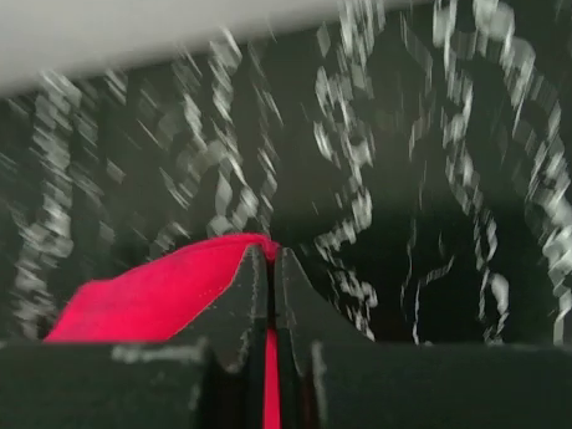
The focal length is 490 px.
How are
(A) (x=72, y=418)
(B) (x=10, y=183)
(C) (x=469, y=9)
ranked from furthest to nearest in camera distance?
(B) (x=10, y=183) → (C) (x=469, y=9) → (A) (x=72, y=418)

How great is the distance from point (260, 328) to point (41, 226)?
506mm

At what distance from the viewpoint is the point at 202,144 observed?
0.484m

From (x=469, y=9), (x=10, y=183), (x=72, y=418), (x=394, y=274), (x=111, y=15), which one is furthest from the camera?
(x=10, y=183)

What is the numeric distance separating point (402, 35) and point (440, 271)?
218 millimetres

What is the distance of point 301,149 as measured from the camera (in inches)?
17.74

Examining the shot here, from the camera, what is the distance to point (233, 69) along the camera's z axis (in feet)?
1.616

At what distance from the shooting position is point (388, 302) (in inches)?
15.71

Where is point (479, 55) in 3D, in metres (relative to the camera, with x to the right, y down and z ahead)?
(0.168, -0.139, 0.419)

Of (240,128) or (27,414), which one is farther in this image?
(240,128)

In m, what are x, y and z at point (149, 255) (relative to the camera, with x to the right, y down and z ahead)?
(-0.133, 0.040, 0.474)

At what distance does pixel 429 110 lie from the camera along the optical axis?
422 mm

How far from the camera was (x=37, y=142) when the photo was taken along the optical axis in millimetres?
551

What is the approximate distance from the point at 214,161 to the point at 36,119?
0.245 metres

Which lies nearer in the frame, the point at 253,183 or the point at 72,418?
the point at 72,418

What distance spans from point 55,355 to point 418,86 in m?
0.435

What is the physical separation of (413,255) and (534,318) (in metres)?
0.098

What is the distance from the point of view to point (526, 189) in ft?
1.264

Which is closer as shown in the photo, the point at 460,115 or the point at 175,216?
the point at 460,115

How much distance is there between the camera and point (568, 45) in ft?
1.307

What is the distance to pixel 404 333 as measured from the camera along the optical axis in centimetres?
39.0

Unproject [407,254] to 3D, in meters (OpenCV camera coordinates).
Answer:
(0.099, 0.032, 0.402)

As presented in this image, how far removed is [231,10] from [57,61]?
0.219 m
